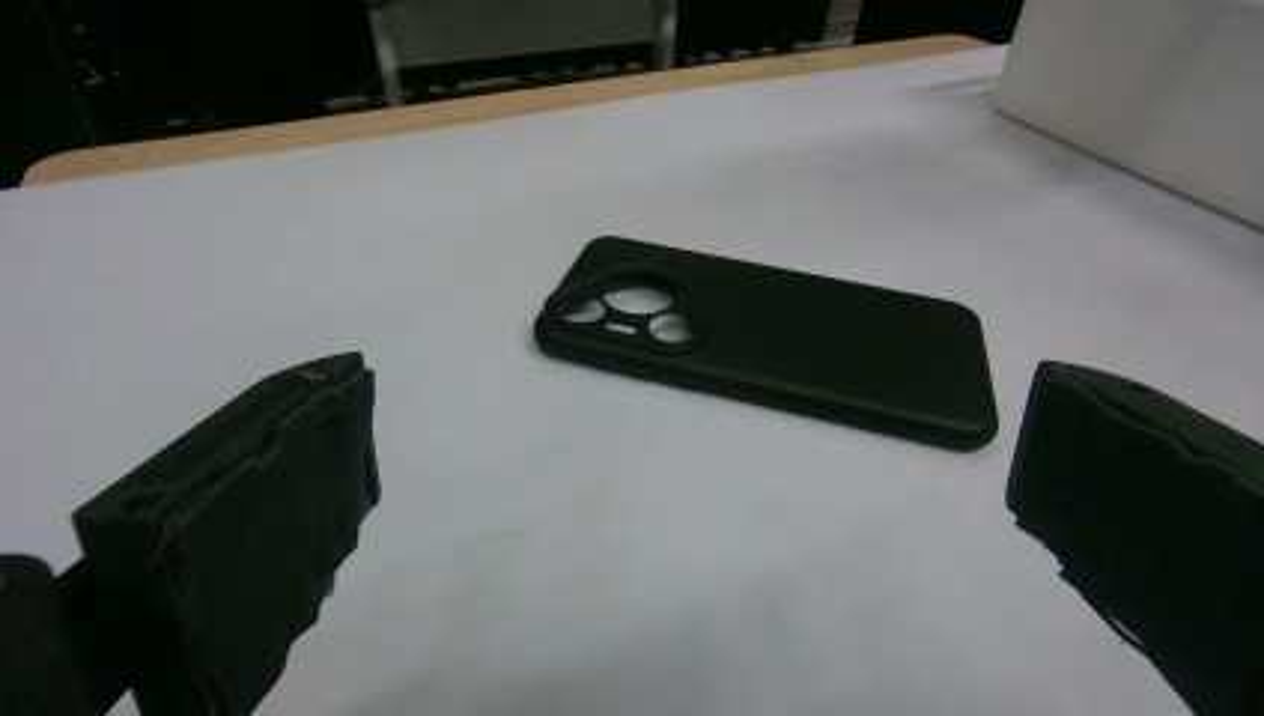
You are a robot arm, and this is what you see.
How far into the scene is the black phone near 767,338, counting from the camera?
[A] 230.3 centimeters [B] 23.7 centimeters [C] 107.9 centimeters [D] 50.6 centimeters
B
